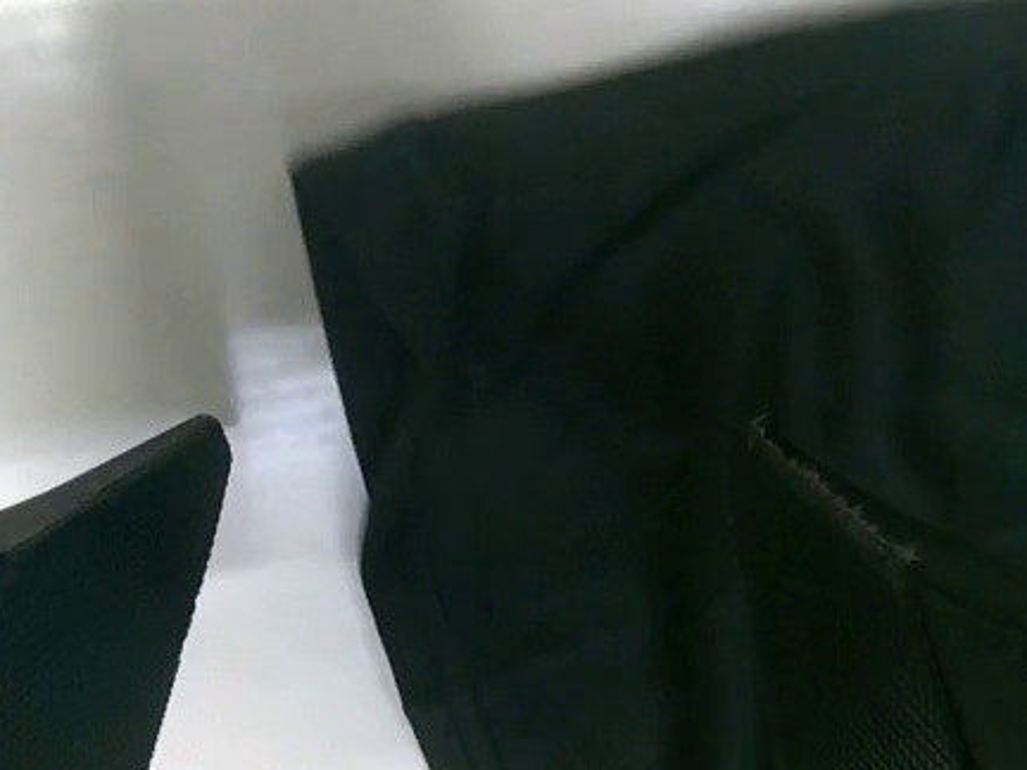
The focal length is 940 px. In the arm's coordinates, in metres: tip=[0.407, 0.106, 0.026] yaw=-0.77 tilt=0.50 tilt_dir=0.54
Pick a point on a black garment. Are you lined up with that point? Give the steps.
Black garment: pixel (949, 238)
Spot straight below the gripper: (464, 402)
Offset right in the image: about 0.084 m
Offset up in the image: about 0.026 m
Image right, in the arm's axes = (cos(yaw), sin(yaw)) = (cos(-0.77), sin(-0.77)) = (0.718, -0.696)
Image up, in the arm's axes = (-sin(yaw), cos(yaw)) = (0.696, 0.718)
Move = offset right * image right + offset up * image up = 0.084 * (0.718, -0.696) + 0.026 * (0.696, 0.718) = (0.078, -0.040) m
New position = tip + move = (0.407, 0.106) + (0.078, -0.040) = (0.485, 0.066) m
Length of the move = sqrt(0.078^2 + (-0.040)^2) = 0.088 m
Lined up (within 0.02 m)? 0.088 >= 0.02, so no
